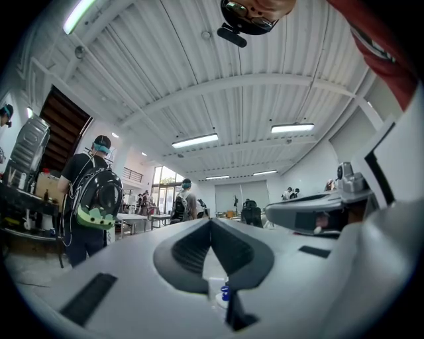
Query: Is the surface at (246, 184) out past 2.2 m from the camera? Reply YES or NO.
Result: YES
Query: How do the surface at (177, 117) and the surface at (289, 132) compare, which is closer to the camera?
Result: Pretty sure it's the surface at (177, 117).
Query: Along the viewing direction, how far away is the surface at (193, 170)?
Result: Roughly 4.9 m from the viewpoint.
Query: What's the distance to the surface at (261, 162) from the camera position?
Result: Around 4.3 m.
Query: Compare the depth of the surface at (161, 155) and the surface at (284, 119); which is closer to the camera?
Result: The surface at (284, 119) is nearer the lens.
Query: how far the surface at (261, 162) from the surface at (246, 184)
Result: Estimated: 1.3 m.
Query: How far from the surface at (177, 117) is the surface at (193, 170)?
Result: Roughly 3.2 m.
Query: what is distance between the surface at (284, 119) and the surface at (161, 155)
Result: My estimate is 4.0 m.
